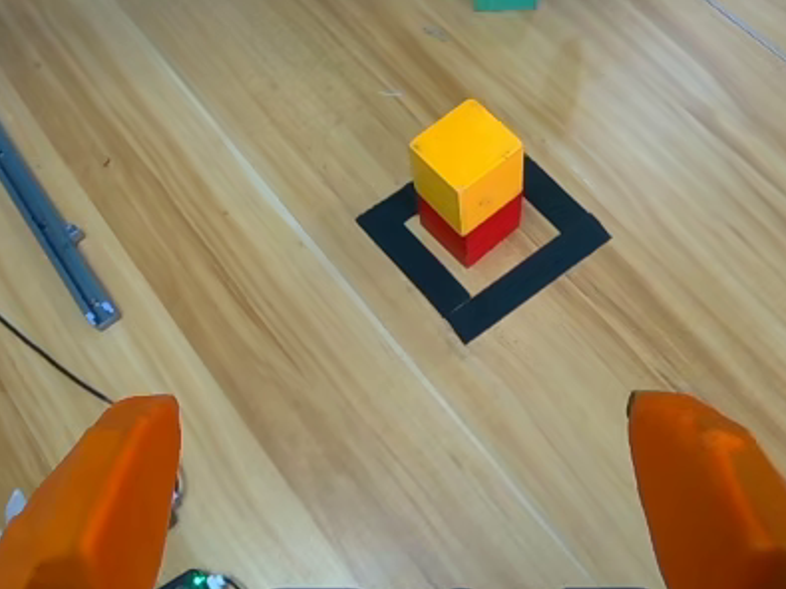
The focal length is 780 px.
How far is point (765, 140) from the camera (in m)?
0.436
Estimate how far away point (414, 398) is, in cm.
41.3
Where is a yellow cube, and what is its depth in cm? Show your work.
Location: (468, 162)
Edges: (435, 123), (499, 207)
Size in pixels = sqrt((499 - 435)^2 + (207 - 123)^2) = 106 px
True size ≈ 5.2 cm
Depth = focal length * true size / size in pixels = 780 * 5.2 / 106 = 38.3 cm
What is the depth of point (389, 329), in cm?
42.8
